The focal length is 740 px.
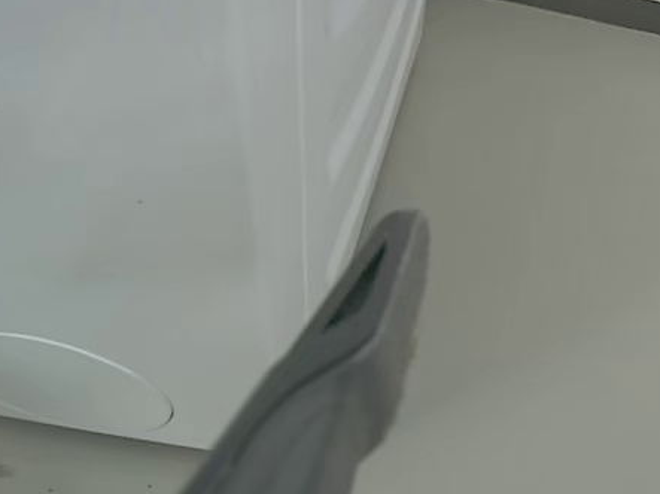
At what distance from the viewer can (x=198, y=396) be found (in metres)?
0.425

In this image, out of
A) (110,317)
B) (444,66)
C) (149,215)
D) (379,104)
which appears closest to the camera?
(149,215)

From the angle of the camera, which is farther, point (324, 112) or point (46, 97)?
point (324, 112)

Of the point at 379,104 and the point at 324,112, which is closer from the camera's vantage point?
the point at 324,112

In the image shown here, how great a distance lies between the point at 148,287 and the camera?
34.7 cm

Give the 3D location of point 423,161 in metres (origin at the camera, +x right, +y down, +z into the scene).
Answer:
(0.083, -0.079, 0.678)

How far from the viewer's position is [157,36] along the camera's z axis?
0.768 ft

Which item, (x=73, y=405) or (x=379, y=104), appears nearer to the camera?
(x=73, y=405)

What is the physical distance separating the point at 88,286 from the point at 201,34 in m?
0.161

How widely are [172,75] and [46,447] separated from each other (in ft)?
1.119

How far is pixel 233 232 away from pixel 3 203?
85mm

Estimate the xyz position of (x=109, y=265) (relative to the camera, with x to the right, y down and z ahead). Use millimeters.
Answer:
(-86, 6, 340)

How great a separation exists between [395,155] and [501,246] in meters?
0.137

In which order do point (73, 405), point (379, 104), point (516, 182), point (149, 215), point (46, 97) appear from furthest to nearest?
point (516, 182) > point (379, 104) > point (73, 405) > point (149, 215) > point (46, 97)

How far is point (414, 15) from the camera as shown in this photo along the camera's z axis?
28.42 inches

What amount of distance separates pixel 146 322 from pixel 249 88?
0.155 m

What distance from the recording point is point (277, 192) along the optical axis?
31.6 centimetres

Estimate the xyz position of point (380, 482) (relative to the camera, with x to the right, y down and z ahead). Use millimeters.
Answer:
(33, 151, 495)

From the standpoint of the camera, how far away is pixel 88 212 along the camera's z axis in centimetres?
31.3

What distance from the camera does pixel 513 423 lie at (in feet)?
1.694

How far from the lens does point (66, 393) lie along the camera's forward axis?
453 mm

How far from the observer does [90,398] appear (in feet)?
1.480

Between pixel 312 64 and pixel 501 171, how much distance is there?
376 mm
